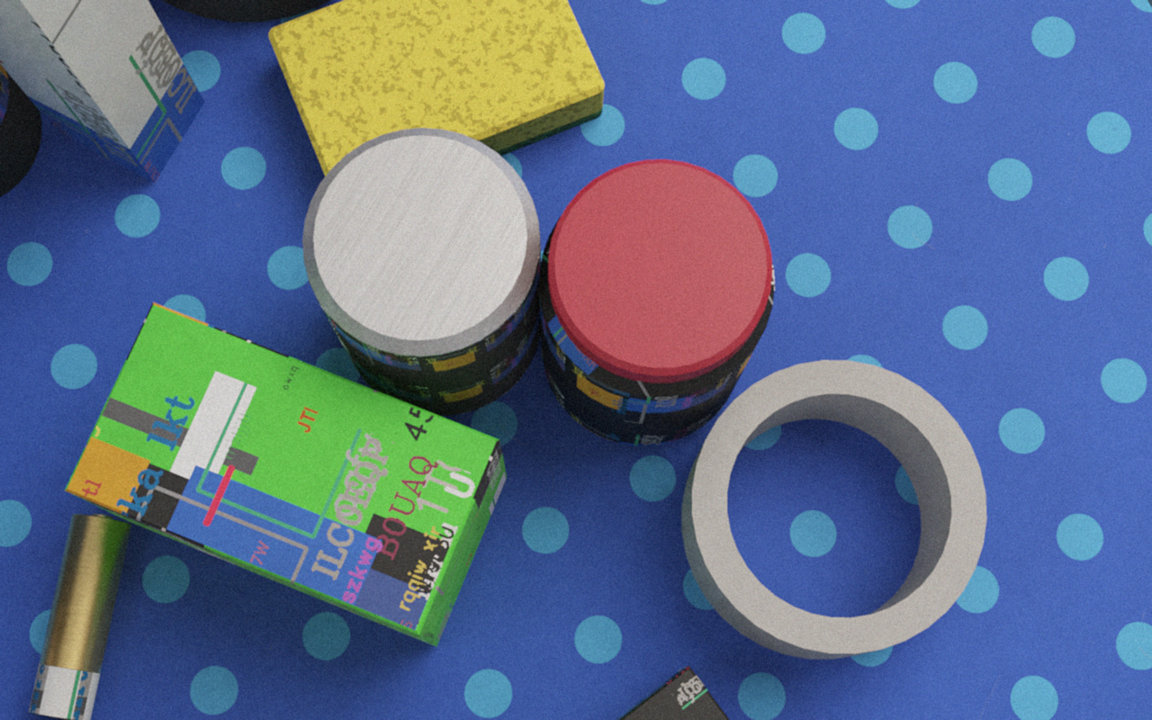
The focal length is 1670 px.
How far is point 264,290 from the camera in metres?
0.627

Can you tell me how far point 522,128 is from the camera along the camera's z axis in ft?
2.028

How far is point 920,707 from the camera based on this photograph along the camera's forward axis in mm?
597

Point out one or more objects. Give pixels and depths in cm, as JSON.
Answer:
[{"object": "sponge", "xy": [438, 71], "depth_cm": 61.5}]

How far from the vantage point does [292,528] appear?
20.68 inches

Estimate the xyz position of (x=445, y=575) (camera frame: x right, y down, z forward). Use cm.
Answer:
(-4.1, 6.8, 53.1)

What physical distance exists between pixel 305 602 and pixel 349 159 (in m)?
0.171

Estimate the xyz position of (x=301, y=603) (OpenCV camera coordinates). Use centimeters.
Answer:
(-9.9, 8.8, 60.2)

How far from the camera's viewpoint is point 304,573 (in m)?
0.522

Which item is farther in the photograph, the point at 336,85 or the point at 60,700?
the point at 336,85

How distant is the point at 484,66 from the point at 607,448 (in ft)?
0.485

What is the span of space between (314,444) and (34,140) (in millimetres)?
191

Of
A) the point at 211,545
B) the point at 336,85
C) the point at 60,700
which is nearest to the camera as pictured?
the point at 211,545

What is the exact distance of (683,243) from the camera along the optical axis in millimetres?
509

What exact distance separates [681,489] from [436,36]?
7.47 inches

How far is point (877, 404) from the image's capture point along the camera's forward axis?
57.4cm

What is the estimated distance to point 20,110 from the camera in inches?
24.12

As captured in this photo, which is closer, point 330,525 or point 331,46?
point 330,525
